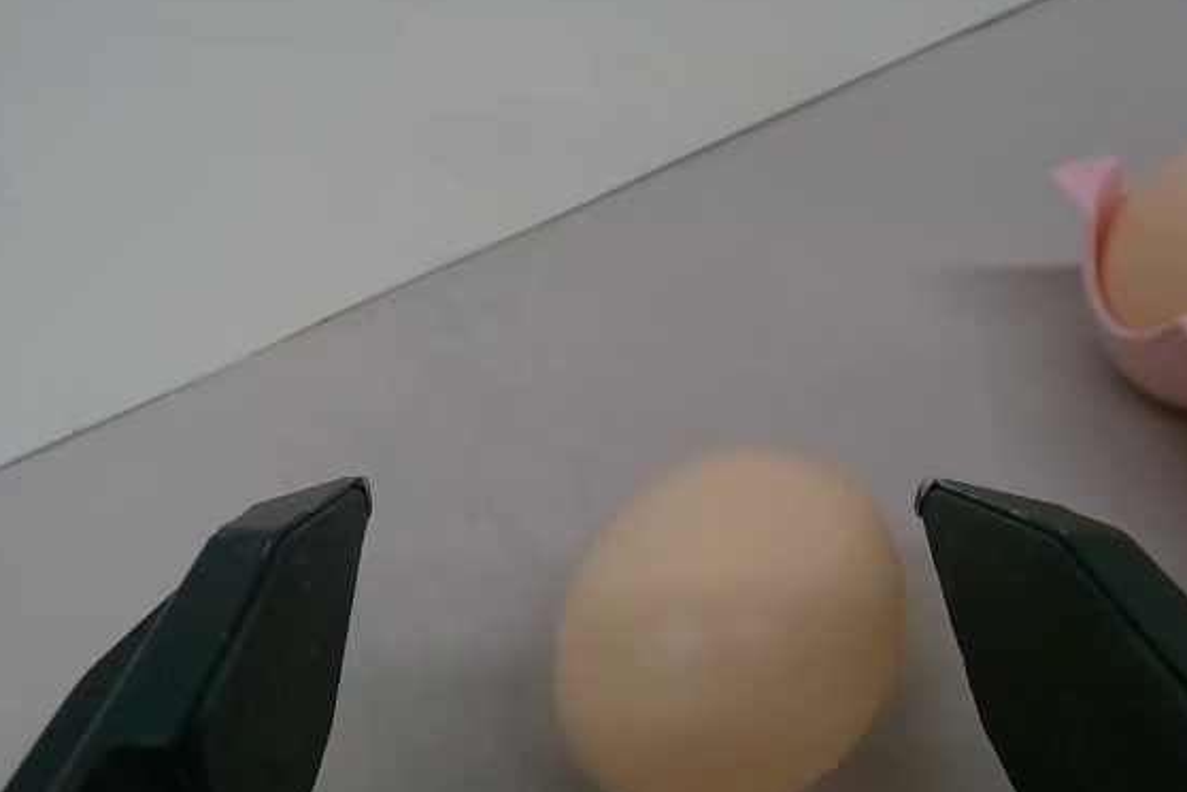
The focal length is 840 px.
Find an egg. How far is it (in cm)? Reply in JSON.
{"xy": [732, 633], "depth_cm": 9.2}
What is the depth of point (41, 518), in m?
0.14
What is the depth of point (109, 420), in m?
0.15
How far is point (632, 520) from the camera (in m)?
0.10
